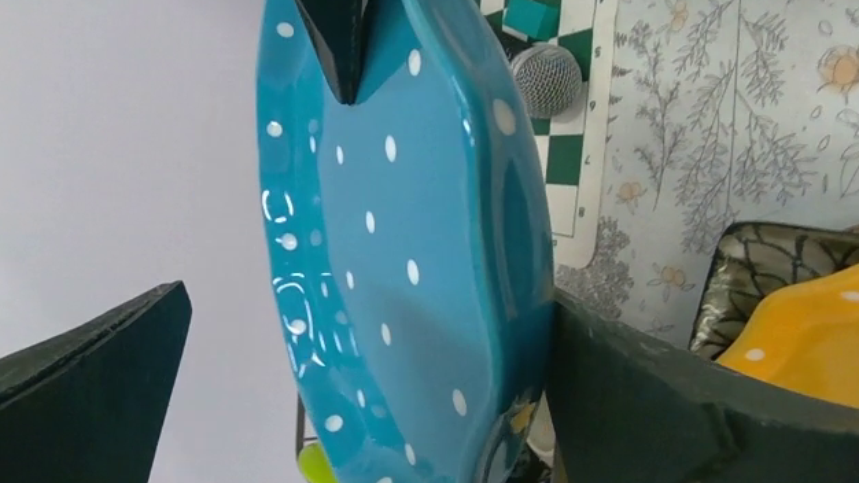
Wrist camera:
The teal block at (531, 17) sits 376 mm from the gripper's fingertips.
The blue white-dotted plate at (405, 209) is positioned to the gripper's right.
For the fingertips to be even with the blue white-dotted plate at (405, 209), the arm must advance 32 mm.
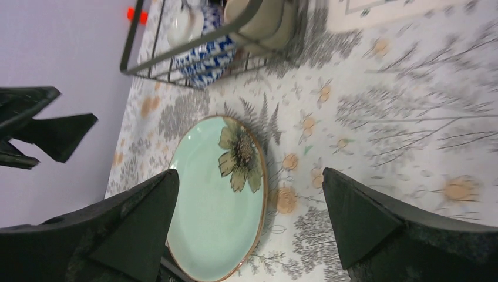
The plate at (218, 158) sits 189 mm from the gripper's fingertips.
